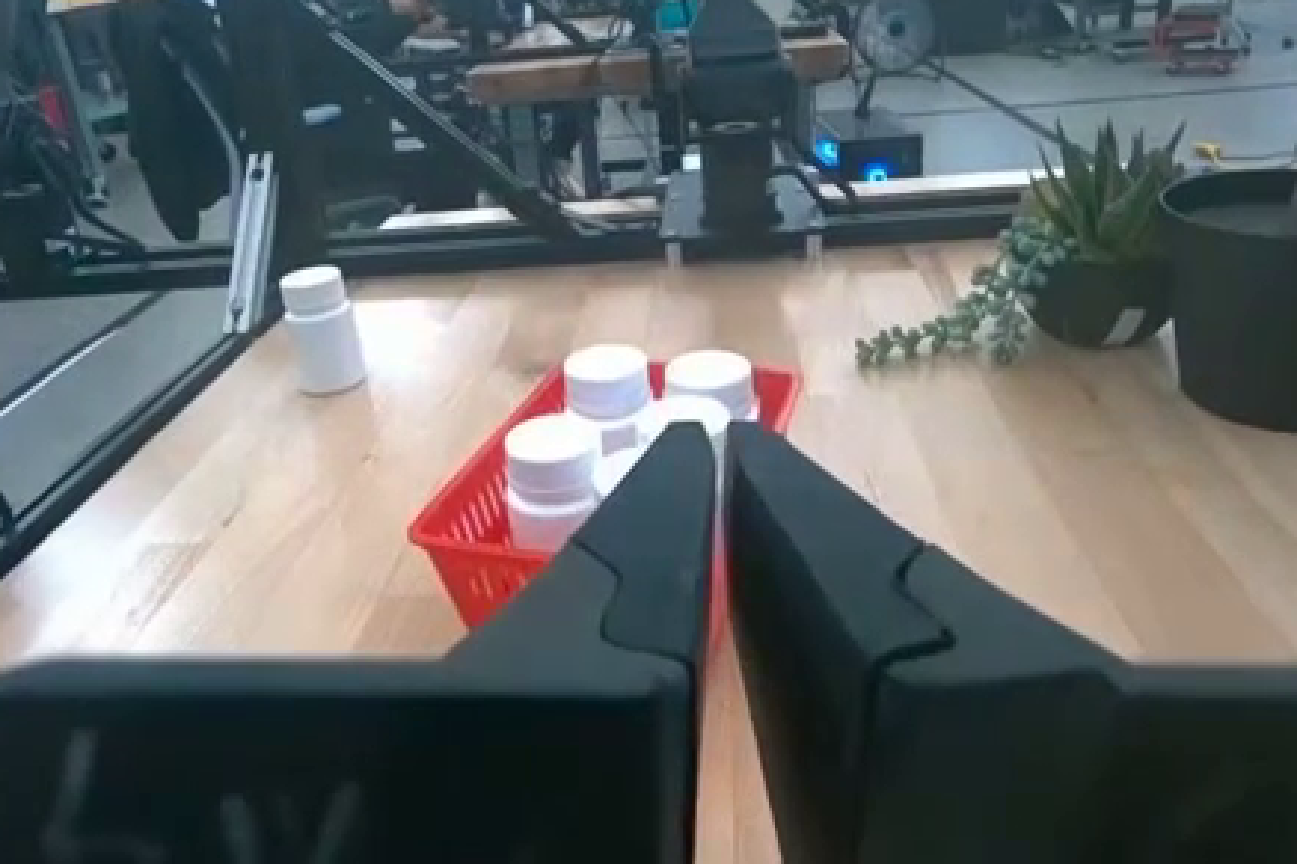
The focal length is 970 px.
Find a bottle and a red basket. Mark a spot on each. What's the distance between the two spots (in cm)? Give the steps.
Bottle: pixel (319, 313), depth ~ 56.7 cm
Red basket: pixel (458, 532), depth ~ 35.1 cm
Difference in the image plane ~ 14.6 cm
Depth difference = 56.7 - 35.1 = 21.6 cm
Distance = sqrt(difference in the image plane**2 + depth difference**2) = sqrt(14.6**2 + 21.6**2) = 26.1 cm
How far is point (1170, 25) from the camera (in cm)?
408.2
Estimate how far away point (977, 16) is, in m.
3.982
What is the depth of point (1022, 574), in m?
0.370
